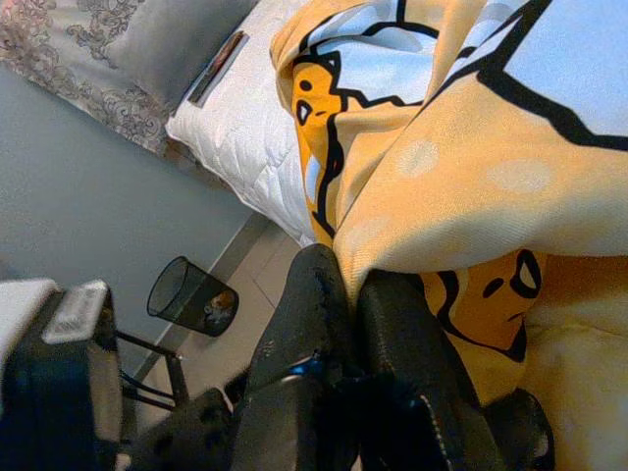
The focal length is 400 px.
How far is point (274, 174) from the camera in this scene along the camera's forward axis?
542 millimetres

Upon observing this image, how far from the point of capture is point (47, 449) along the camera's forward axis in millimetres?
92

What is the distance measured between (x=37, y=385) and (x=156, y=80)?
110.9cm

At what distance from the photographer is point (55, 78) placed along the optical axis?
1.013 metres

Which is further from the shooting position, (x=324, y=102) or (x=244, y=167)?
(x=244, y=167)

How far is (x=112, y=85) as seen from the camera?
3.399 ft

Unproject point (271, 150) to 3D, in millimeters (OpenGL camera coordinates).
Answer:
(-58, 114, -550)

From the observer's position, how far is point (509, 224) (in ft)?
0.227

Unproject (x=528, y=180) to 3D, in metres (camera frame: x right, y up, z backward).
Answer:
(0.039, 0.010, -0.072)

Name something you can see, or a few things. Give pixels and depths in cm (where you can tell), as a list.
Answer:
- dark wire wastebasket (190, 293)
- yellow cloth (443, 197): 7.4 cm

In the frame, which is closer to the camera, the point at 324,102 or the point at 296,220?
the point at 324,102

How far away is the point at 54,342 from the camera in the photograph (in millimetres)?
94

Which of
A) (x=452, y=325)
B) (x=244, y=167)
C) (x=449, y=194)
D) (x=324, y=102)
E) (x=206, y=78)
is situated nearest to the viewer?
(x=449, y=194)

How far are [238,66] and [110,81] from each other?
43.5 centimetres

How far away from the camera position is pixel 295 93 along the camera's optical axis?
293 mm

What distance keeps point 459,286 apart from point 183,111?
1031mm

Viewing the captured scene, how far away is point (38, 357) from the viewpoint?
0.090 metres

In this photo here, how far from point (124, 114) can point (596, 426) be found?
3.856ft
